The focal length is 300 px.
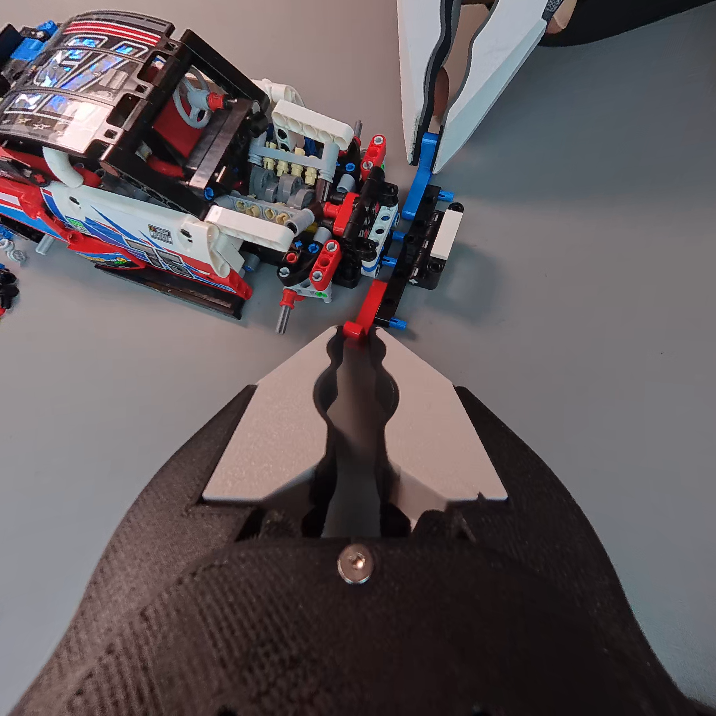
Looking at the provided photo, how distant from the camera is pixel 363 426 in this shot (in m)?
0.146

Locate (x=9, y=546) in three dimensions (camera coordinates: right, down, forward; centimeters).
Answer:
(-17.3, 9.3, 14.9)

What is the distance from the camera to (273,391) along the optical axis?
3.67 inches

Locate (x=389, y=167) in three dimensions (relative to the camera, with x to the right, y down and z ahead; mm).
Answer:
(19, -115, 182)

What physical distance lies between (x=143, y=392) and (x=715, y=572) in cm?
26.6

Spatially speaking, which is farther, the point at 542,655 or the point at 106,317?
the point at 106,317

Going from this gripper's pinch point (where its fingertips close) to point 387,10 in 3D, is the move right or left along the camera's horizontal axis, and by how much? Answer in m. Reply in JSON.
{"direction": "right", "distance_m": 0.021}

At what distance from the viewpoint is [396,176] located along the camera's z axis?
0.180m

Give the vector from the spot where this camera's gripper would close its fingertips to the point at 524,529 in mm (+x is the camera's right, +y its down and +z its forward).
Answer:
(33, 48, -94)

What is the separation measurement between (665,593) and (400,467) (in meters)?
0.135

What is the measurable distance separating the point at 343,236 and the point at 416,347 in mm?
64

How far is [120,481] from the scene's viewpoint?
15.2cm

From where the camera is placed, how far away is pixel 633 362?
0.139m

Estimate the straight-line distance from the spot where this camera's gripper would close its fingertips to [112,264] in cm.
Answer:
14.6

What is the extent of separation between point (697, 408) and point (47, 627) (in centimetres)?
30.8

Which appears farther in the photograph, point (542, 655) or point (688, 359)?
point (688, 359)

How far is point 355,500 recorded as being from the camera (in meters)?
0.138

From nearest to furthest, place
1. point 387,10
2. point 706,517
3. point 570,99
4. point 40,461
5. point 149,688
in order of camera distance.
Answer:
1. point 149,688
2. point 706,517
3. point 40,461
4. point 570,99
5. point 387,10

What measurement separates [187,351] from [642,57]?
0.319m

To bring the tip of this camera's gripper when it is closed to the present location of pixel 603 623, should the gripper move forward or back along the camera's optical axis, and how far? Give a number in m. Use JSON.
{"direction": "back", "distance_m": 0.106}

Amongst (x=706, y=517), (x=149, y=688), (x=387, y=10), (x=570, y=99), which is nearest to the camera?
(x=149, y=688)

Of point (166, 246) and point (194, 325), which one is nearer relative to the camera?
point (166, 246)

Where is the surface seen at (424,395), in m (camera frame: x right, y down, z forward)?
(0.021, 0.012, 0.092)

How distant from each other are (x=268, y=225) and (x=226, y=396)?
3.44 inches

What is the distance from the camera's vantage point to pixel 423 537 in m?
0.057

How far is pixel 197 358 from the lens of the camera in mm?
164

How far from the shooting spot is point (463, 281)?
0.520ft
